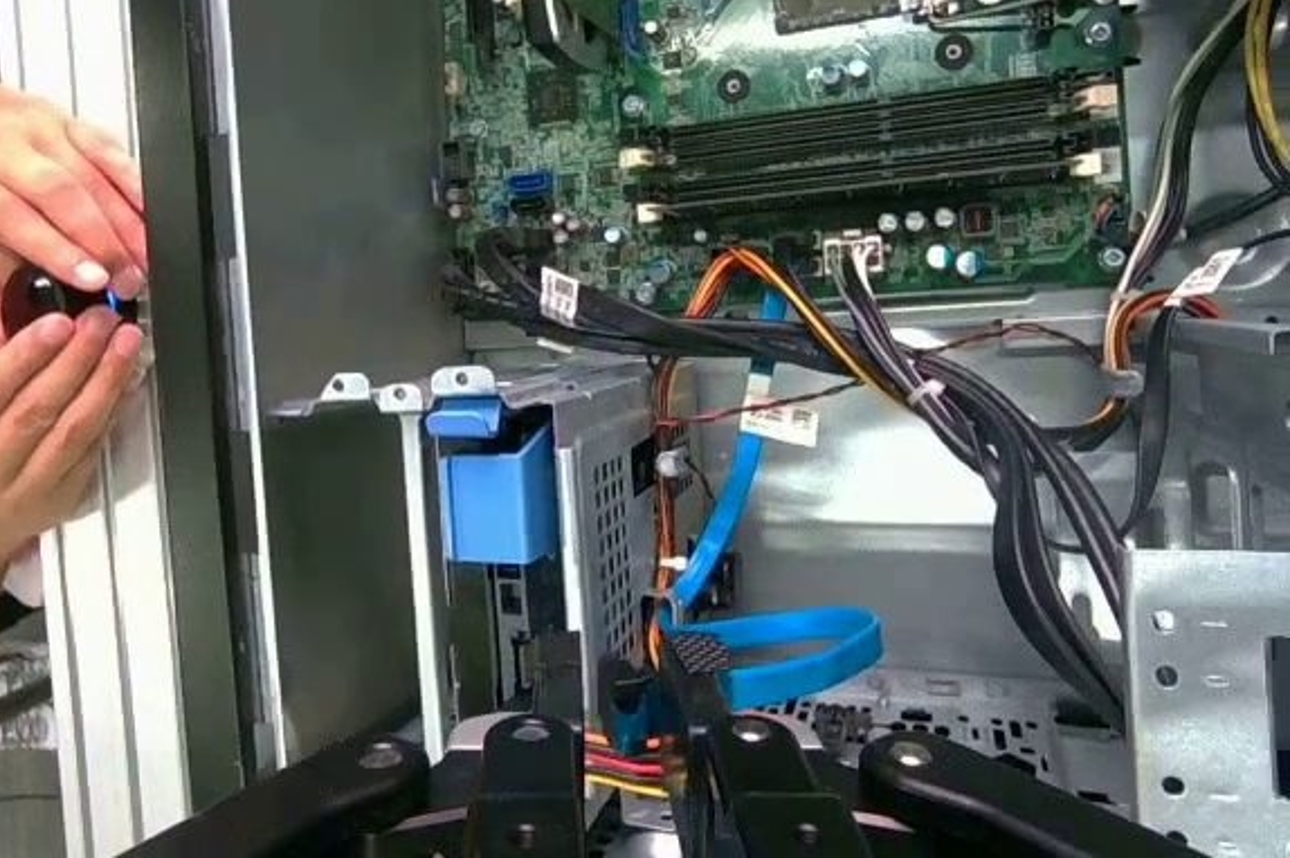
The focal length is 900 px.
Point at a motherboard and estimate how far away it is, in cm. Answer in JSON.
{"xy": [709, 48], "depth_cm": 33.3}
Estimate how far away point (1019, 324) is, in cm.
29.5
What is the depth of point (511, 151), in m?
0.363
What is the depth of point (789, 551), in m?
0.346
